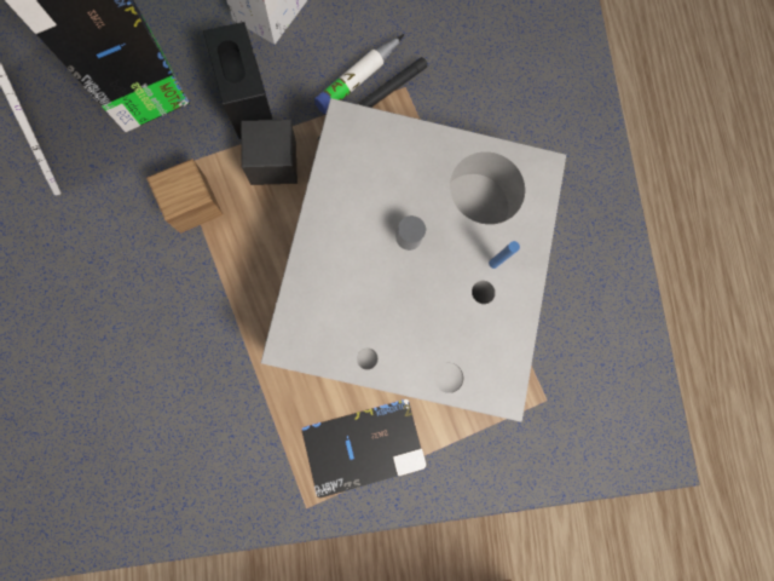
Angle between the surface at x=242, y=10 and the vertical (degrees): 0 deg
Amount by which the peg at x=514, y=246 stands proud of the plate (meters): 0.045 meters
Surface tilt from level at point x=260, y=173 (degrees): 90 deg
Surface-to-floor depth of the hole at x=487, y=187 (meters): 0.039 meters
